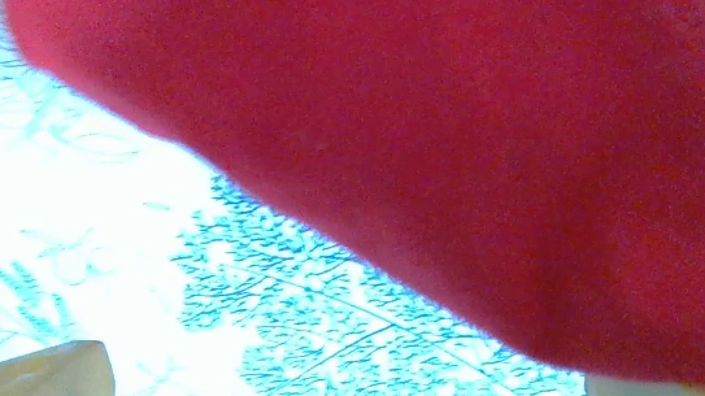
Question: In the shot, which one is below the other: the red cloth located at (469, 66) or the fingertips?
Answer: The fingertips

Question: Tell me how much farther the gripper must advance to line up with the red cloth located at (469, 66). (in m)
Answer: 0.046 meters

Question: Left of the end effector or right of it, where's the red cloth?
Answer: Right

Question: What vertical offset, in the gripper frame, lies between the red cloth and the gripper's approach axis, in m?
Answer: 0.043 meters up

